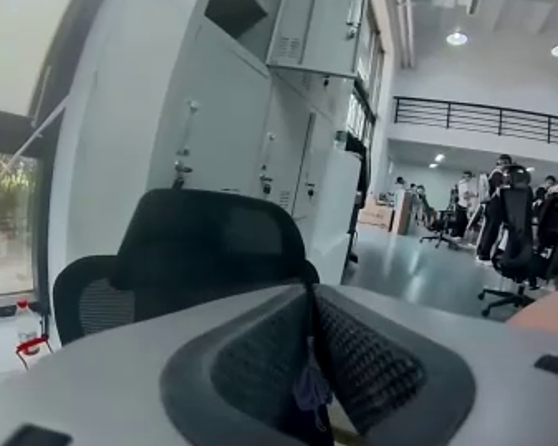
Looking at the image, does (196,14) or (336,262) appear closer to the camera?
(196,14)

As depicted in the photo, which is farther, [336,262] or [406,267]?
[406,267]

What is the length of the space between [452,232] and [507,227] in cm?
253.3

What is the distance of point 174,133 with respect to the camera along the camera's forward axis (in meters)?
0.449

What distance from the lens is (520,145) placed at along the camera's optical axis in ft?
11.886

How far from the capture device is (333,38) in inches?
22.47

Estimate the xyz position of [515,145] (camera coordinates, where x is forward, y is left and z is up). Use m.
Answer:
(3.675, -4.887, 1.356)

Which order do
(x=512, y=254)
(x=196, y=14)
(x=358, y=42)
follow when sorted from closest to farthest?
1. (x=196, y=14)
2. (x=358, y=42)
3. (x=512, y=254)

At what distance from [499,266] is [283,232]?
83.98 inches

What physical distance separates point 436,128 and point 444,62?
1.433m

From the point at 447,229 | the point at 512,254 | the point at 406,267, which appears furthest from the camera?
the point at 447,229

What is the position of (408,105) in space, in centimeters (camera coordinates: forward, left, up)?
(432.9, -266.4, 235.4)

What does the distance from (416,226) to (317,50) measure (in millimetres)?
4558

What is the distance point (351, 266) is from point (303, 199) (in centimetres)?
199.8

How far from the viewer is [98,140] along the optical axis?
543 mm

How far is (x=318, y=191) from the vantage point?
1194 millimetres

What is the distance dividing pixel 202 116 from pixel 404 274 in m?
2.836

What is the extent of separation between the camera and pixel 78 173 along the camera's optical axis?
61.7cm

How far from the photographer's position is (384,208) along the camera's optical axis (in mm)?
4598

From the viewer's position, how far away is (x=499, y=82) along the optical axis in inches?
127.27

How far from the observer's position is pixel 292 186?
937 mm

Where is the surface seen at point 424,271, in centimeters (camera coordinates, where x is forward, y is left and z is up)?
(278.4, -172.8, -64.9)
